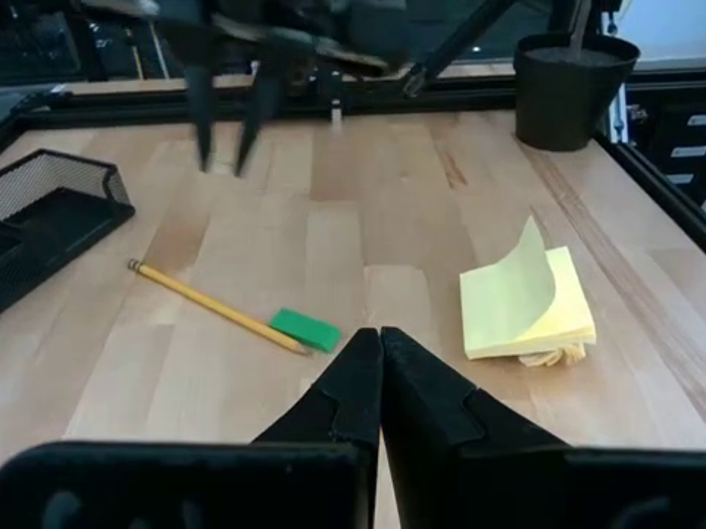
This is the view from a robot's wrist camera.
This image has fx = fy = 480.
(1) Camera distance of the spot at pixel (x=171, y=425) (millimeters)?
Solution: 279
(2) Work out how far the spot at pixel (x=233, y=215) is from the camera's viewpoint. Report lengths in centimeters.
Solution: 44.8
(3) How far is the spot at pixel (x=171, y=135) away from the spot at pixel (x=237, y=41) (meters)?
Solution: 0.366
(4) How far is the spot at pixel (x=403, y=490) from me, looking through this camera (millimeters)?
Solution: 82
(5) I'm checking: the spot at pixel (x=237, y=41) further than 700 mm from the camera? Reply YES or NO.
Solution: NO
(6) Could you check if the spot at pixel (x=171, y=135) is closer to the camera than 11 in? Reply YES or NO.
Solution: NO
